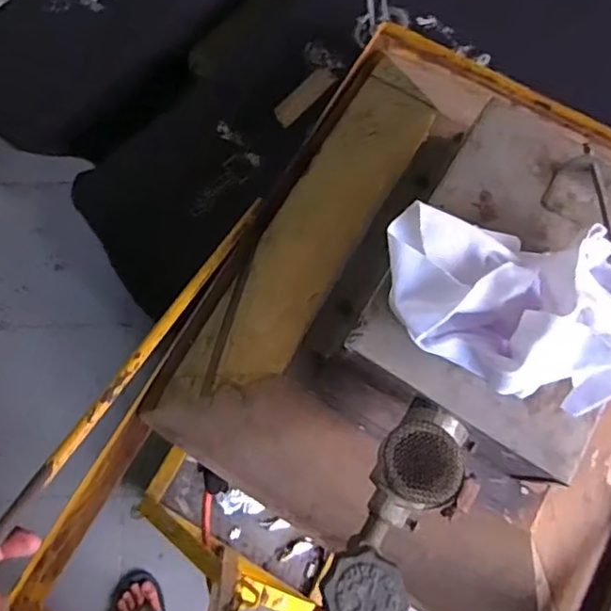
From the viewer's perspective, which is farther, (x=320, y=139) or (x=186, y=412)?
(x=320, y=139)

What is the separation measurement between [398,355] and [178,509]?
3.477 feet

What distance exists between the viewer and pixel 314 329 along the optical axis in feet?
1.428

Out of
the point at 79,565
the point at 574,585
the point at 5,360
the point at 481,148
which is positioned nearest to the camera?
the point at 481,148

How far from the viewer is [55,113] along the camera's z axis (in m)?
0.584

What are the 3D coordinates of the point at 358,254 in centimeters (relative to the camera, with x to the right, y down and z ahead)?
(3.7, -4.0, 44.5)

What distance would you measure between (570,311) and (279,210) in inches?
10.35

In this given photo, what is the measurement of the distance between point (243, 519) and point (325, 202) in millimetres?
930

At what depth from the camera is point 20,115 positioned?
56.7 cm

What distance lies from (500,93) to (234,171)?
263mm

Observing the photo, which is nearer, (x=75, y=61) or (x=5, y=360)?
(x=75, y=61)

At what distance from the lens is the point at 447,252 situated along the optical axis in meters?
0.347

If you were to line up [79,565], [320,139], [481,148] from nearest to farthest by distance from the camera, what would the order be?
[481,148] < [320,139] < [79,565]

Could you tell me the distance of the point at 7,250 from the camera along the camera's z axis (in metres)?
1.408

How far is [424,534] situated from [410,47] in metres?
0.433

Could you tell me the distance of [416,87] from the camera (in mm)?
520

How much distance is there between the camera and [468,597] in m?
0.440

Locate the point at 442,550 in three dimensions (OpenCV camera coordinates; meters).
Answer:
(0.090, 0.165, 0.430)

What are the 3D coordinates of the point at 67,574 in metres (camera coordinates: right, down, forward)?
(-0.508, 0.562, 1.234)

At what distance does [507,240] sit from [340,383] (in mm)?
146

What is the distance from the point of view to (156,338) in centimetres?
42.4

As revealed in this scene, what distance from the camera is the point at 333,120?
54.1 centimetres
